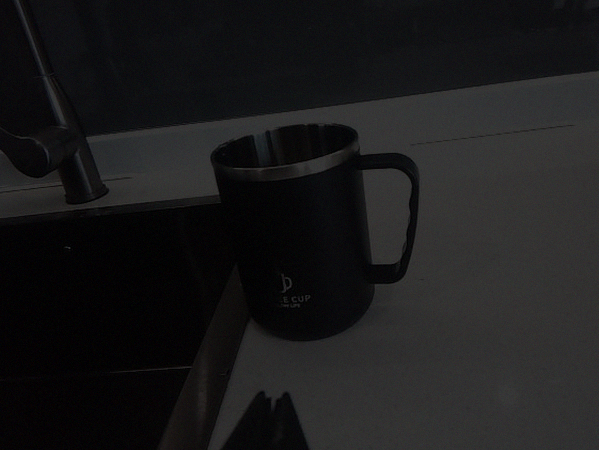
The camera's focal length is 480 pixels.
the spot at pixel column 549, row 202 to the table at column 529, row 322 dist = 0.17 m
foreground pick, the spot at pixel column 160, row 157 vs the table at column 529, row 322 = The table at column 529, row 322
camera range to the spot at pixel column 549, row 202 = 0.40 m
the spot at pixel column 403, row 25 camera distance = 0.56 m
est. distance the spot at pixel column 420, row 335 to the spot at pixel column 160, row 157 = 0.46 m
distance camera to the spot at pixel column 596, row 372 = 0.23 m
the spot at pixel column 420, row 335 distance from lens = 0.28 m
